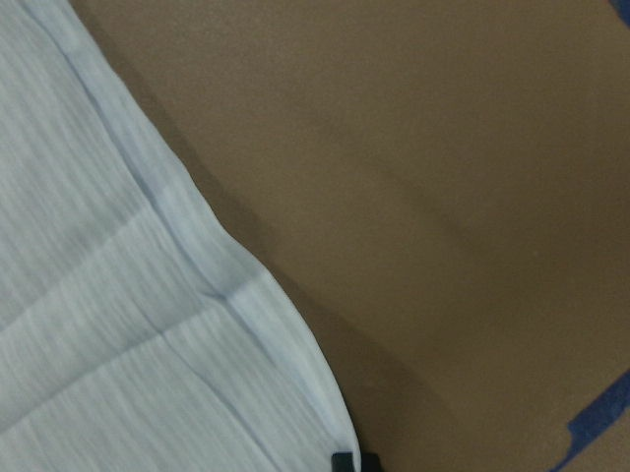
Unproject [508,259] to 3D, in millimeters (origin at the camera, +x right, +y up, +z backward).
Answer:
(68, -9, -162)

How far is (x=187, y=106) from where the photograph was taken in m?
0.17

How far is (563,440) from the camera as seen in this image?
0.511 ft

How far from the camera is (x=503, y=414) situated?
0.16 m

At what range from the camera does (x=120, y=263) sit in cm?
16.6

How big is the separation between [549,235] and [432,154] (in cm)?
5.0

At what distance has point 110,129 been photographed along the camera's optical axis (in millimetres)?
171

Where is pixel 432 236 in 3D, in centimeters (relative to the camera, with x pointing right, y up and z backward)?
(4.2, -0.1, -16.4)

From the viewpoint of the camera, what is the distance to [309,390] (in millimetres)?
159

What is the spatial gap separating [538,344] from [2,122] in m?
0.21

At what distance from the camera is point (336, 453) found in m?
0.15

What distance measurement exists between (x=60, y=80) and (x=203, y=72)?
0.180ft

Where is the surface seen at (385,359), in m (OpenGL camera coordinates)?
(0.024, -0.044, -0.161)

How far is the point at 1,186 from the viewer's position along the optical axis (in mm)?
171

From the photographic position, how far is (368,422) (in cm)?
15.9

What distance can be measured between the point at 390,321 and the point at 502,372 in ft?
0.14

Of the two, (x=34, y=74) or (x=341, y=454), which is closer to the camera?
(x=341, y=454)

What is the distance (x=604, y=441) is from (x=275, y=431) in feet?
0.37

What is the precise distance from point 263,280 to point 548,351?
103 millimetres
